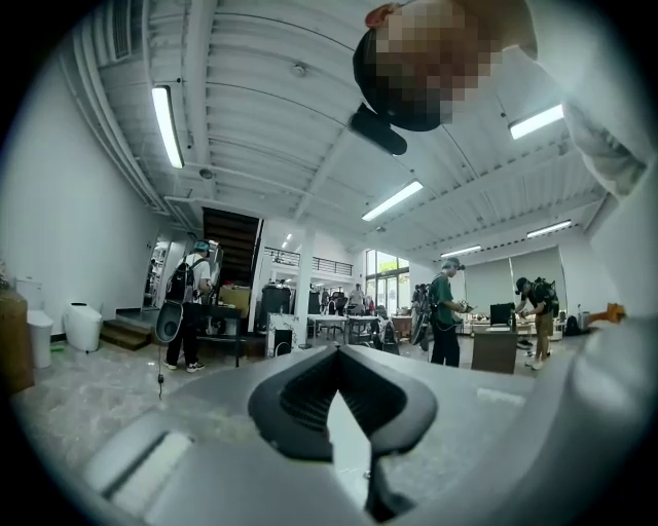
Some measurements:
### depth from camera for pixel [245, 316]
about 2.31 m

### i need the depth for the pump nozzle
can't see any pump nozzle

